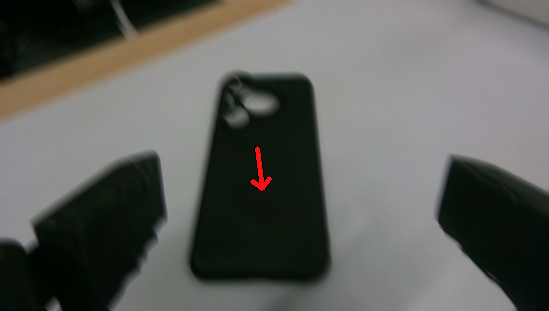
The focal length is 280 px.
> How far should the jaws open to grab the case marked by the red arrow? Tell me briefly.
About 7.6 cm.
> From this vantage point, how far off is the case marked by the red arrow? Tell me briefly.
It's about 17.6 cm away.
